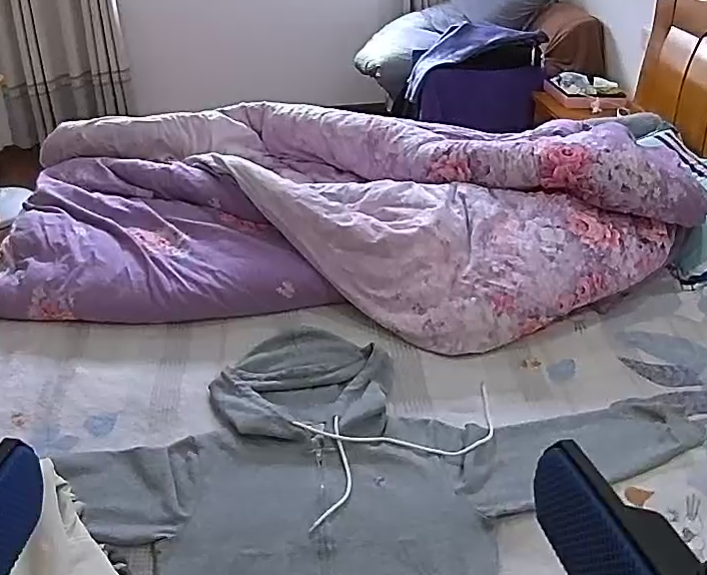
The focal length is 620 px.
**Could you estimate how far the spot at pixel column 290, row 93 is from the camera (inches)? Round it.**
131 in

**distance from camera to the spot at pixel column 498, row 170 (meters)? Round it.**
1.31 m

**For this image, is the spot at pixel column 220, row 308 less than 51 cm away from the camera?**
No

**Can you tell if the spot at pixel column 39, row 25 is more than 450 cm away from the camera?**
No

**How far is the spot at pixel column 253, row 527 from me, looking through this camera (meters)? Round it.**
0.81 m

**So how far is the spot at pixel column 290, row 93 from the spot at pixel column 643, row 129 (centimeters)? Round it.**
211 cm

